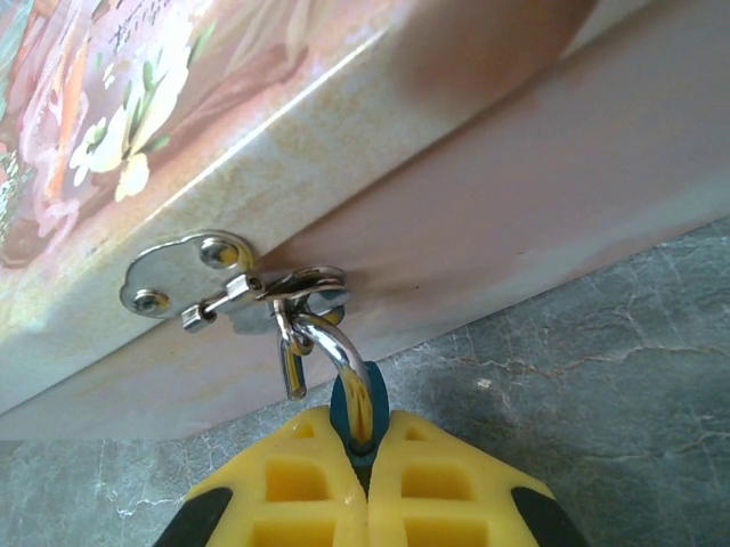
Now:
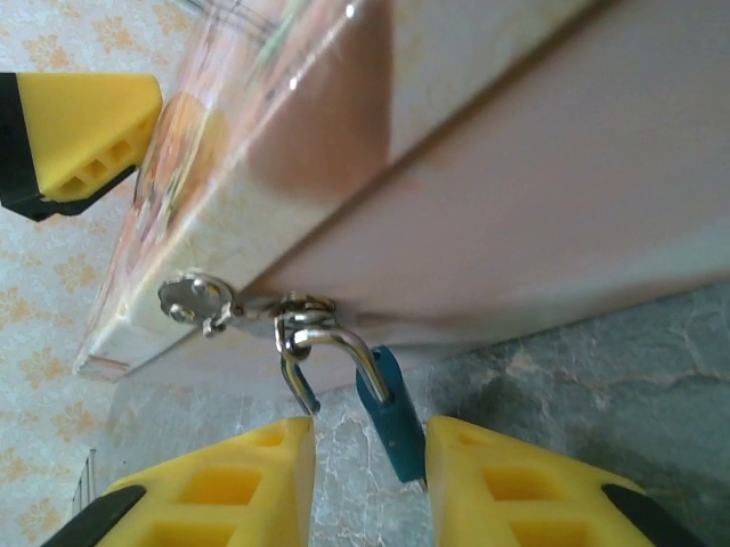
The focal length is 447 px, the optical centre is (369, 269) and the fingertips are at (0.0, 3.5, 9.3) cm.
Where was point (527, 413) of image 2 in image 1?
[487, 407]
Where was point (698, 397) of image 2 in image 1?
[649, 368]
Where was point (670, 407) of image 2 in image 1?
[626, 380]
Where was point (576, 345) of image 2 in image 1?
[529, 336]
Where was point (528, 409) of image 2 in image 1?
[488, 404]
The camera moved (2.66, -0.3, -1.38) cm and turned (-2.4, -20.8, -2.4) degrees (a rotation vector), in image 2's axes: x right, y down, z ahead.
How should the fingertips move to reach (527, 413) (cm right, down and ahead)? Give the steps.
Same point in image 1: (487, 407)
Lens distortion: small
Without the rotation = (487, 407) rotated by (2.4, 20.8, 2.4) degrees = (678, 419)
Shift in x = 678 - 527 = 151 px
Pixels from centre = 678 - 369 = 309 px
Depth = (focal length · move right - pixels from centre · move ahead) / shift = (447 · 2.66 - 309 · (-1.38)) / 151 = (1189.02 - (-426.42)) / 151 = 1615.44 / 151 = 10.7 cm
Right of the camera = (x - centre x) · depth / focal length = (527 - 369) · 10.7 / 447 = 3.8 cm
Down from the camera = (y - centre y) · depth / focal length = (413 - 269) · 10.7 / 447 = 3.4 cm
From the fingertips = (right, down, depth) - fingertips = (3.8, 3.4, 10.7) - (0.0, 3.5, 9.3) = (3.8, -0.1, 1.4) cm
If I closed now, would that point be between the fingertips? maybe
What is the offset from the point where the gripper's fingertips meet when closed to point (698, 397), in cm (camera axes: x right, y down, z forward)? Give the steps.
Same point in image 1: (649, 368)
Lens distortion: small
Without the rotation = (649, 368) rotated by (2.4, 20.8, 2.4) degrees = (946, 404)
Shift in x = 946 - 698 = 248 px
Pixels from centre = 946 - 369 = 577 px
Depth = (focal length · move right - pixels from centre · move ahead) / shift = (447 · 2.66 - 577 · (-1.38)) / 248 = (1189.02 - (-796.26)) / 248 = 1985.28 / 248 = 8.0 cm
Right of the camera = (x - centre x) · depth / focal length = (698 - 369) · 8.0 / 447 = 5.9 cm
Down from the camera = (y - centre y) · depth / focal length = (397 - 269) · 8.0 / 447 = 2.3 cm
From the fingertips = (right, down, depth) - fingertips = (5.9, 2.3, 8.0) - (0.0, 3.5, 9.3) = (5.9, -1.2, -1.3) cm
If I closed now, would that point be between the fingertips? no
